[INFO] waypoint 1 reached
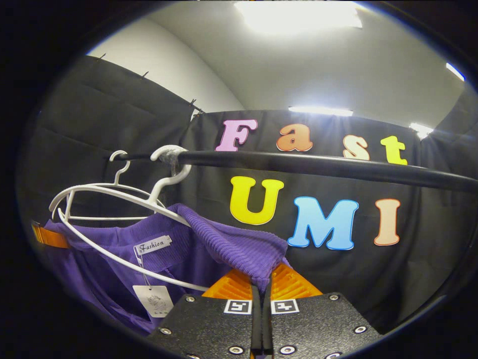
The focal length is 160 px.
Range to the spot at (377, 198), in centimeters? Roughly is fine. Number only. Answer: 62
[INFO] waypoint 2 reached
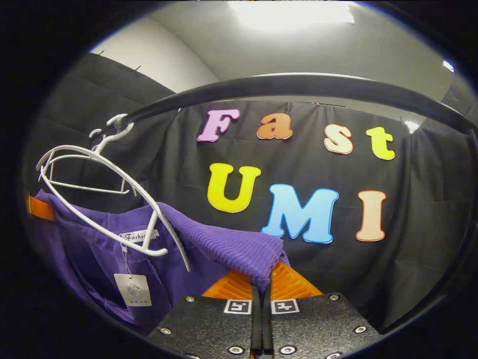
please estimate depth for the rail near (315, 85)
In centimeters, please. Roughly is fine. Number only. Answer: 7
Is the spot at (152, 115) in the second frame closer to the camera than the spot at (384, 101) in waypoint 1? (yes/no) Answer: yes
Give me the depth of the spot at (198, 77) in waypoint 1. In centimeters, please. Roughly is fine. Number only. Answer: 169
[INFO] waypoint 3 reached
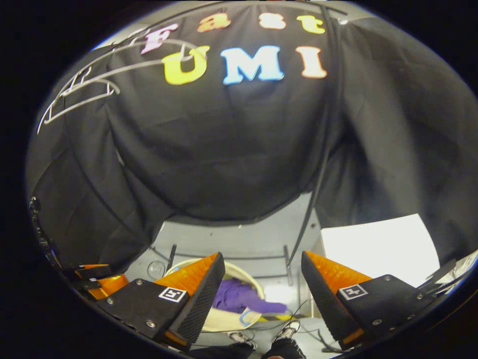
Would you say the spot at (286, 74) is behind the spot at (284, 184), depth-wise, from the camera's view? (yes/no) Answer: no
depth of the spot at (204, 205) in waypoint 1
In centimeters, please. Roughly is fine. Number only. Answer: 101
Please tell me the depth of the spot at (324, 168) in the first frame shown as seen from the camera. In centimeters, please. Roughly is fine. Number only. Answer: 12
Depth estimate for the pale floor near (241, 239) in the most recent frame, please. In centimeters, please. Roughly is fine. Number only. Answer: 107
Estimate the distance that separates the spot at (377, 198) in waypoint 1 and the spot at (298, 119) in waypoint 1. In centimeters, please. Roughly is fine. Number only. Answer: 78
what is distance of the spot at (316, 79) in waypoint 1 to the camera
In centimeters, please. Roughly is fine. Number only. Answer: 180
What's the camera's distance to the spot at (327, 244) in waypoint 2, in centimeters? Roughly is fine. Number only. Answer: 63
